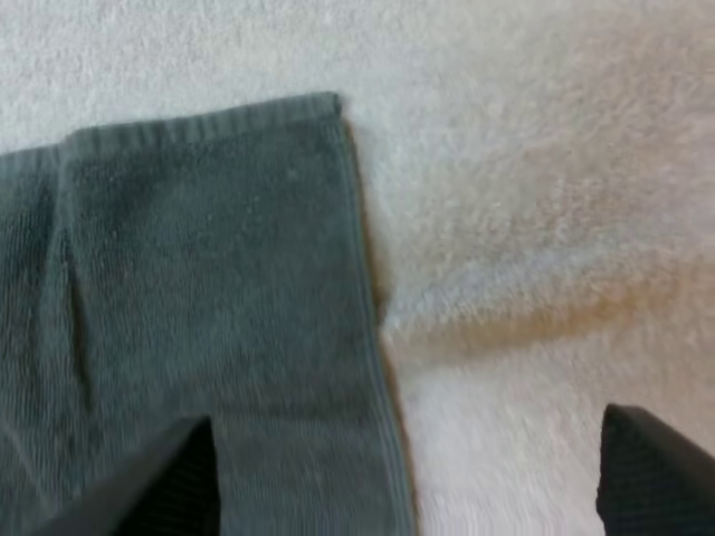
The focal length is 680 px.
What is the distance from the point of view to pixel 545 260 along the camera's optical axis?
31.2 cm

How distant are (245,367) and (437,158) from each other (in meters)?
0.135

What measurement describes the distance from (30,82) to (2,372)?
0.147 m

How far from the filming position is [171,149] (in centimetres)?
33.4

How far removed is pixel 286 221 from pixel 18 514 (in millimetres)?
192

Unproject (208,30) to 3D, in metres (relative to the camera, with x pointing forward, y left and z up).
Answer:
(0.339, 0.078, 0.123)

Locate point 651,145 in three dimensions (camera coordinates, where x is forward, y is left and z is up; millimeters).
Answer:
(311, -130, 60)

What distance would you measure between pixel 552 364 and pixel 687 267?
0.074 m

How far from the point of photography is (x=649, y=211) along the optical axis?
30.9 centimetres

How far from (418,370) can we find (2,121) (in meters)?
0.245

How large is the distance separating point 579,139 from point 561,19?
0.057 meters

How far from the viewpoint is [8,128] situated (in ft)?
1.141

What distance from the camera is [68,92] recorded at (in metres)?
0.346

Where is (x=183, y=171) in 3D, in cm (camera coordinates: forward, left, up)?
(33.2, 8.8, 5.2)

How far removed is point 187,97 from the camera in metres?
0.338

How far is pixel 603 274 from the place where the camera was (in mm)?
309

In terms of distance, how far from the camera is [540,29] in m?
0.321

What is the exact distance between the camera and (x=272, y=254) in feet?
1.066
